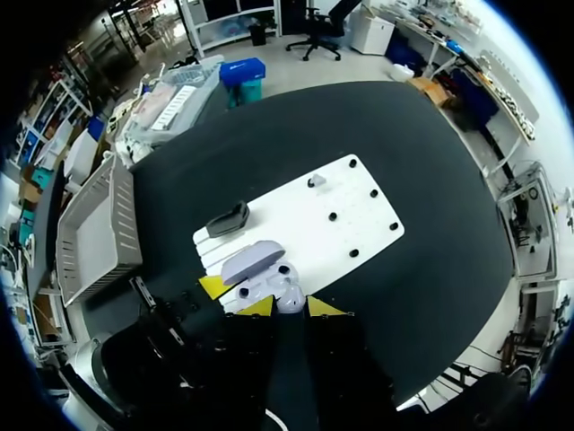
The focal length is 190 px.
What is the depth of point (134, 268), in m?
0.261
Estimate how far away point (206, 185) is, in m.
0.297
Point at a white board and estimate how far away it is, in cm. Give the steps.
Location: (290, 215)
Edge pixels: (272, 190), (325, 287)
Apparent size = sqrt((325 - 272)^2 + (287 - 190)^2) = 111 px
Actual size: about 15.9 cm
Distance from the camera = focal length * actual size / apparent size = 190 * 15.9 / 111 = 27.2 cm
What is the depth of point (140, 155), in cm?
54.9
